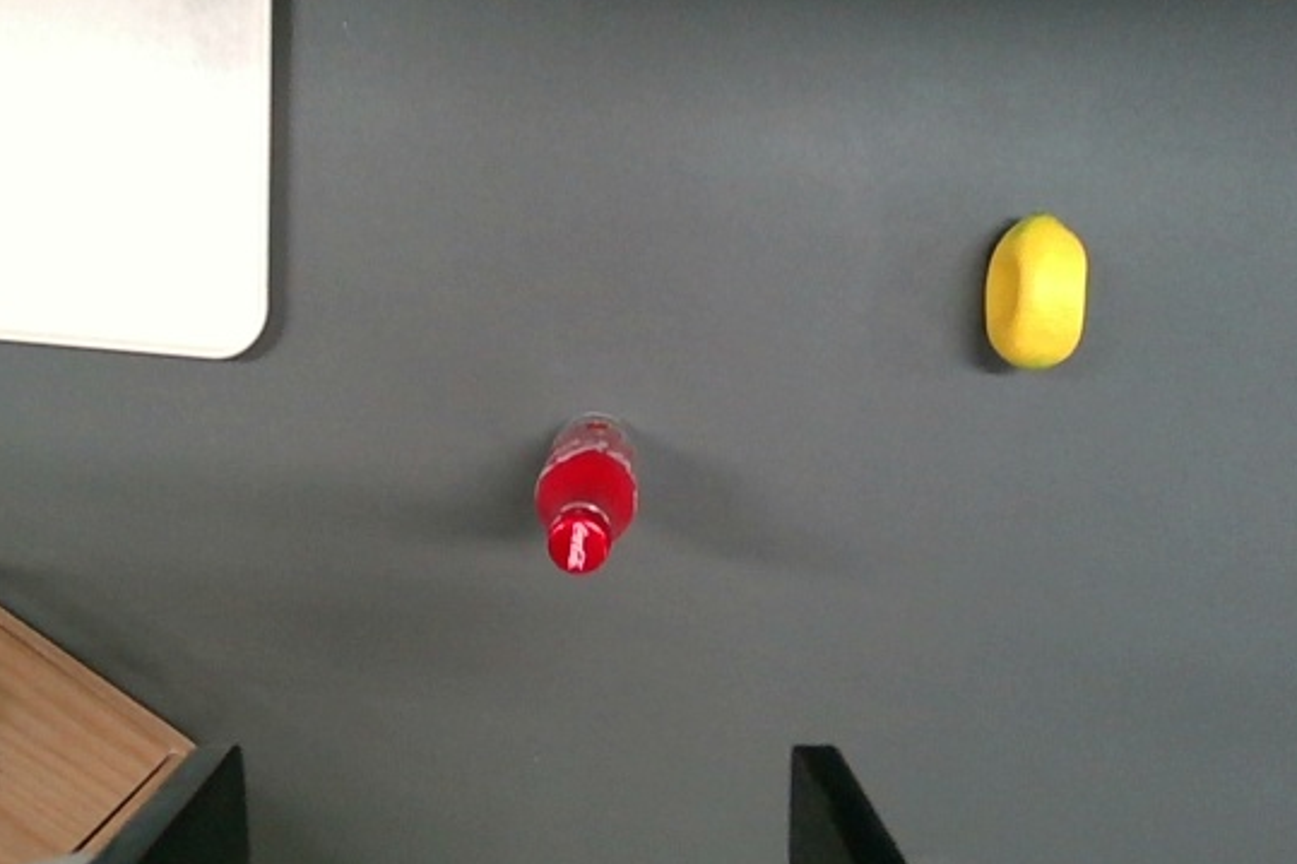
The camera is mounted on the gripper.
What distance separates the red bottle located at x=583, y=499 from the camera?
about 43.5 cm
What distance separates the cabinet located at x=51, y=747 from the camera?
about 56.4 cm
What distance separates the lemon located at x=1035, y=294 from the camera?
about 50.6 cm
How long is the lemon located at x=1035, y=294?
about 8.7 cm
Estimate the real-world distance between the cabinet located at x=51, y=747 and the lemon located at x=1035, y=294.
about 63.5 cm
